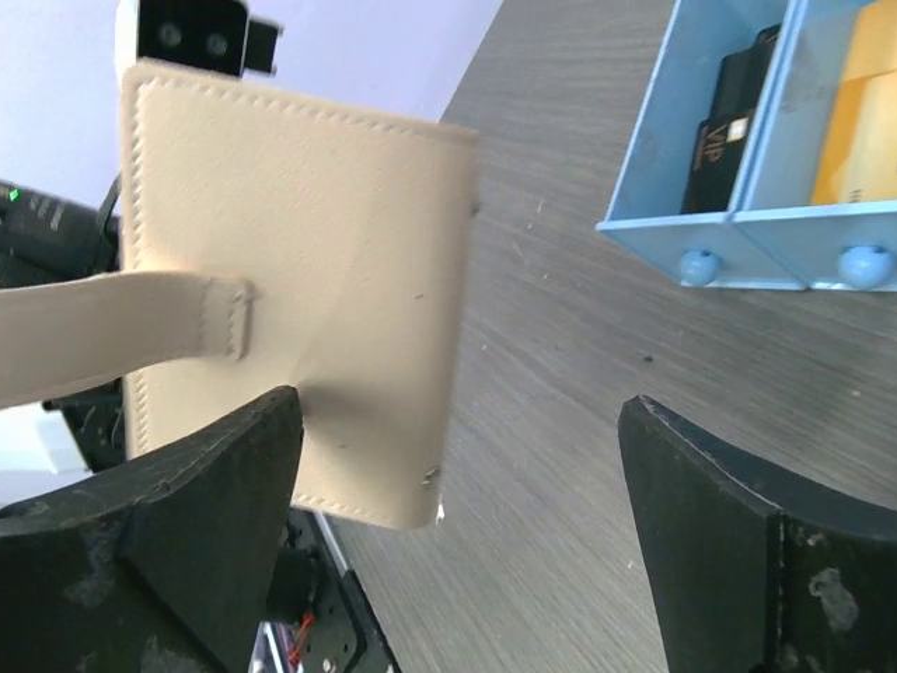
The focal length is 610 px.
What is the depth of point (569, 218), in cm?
44.4
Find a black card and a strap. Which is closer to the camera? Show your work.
Black card: at (729, 133), depth ≈ 32.3 cm
Strap: at (28, 344), depth ≈ 11.7 cm
Comparison: 11.7 < 32.3
Closer: strap
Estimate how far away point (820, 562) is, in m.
0.07
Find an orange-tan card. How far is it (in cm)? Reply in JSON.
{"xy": [890, 119], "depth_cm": 25.9}
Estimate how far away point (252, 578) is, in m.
0.12
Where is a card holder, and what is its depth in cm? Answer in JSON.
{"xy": [307, 267], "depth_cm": 14.8}
